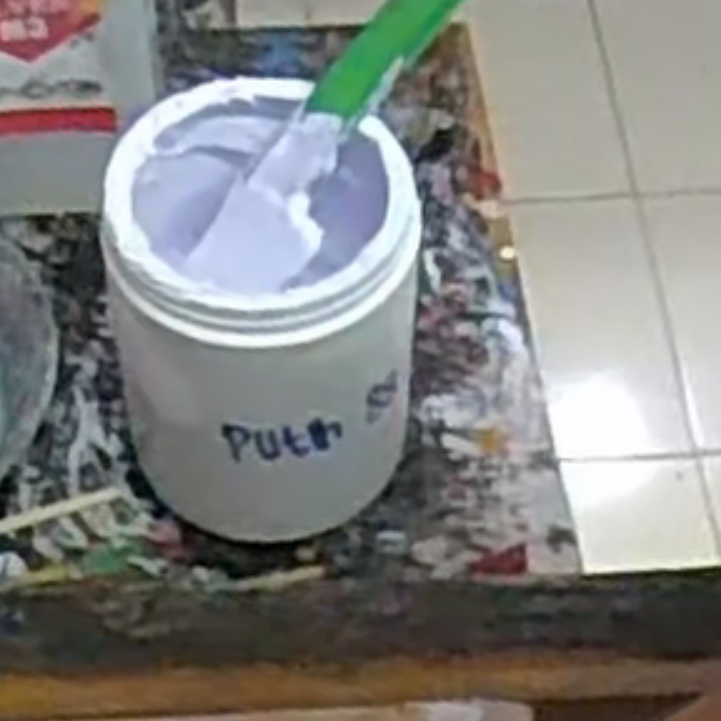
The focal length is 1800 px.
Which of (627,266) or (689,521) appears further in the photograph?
(627,266)

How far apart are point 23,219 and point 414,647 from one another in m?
0.331

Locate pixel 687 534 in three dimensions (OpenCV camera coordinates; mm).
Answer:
(286, 152, 1616)

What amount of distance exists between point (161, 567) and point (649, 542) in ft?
3.363

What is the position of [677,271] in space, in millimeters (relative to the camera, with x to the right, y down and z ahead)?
(299, -85, 1729)

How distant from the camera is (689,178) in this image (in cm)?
180.2

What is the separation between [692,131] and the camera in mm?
1835

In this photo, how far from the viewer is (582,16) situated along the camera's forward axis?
195.9cm

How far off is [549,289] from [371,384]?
1234 mm

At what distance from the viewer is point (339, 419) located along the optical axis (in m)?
0.596

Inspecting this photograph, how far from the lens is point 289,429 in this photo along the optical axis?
1.936 feet

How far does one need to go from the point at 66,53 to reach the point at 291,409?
0.592 feet

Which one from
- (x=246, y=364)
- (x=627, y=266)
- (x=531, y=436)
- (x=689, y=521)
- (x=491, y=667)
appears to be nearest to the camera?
(x=491, y=667)

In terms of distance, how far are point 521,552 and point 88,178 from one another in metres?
0.230

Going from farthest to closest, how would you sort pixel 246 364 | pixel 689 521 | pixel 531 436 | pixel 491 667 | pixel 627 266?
pixel 627 266
pixel 689 521
pixel 531 436
pixel 246 364
pixel 491 667

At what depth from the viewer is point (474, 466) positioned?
67.1 cm

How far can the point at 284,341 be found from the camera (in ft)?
1.811

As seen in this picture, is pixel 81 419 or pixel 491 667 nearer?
pixel 491 667

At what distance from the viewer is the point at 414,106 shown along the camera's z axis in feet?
2.567

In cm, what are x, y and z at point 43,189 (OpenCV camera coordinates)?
(-12.9, -7.0, 72.3)

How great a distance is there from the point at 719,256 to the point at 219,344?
126.0 centimetres

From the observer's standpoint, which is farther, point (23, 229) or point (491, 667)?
point (23, 229)

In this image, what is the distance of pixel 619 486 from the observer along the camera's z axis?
5.254 ft
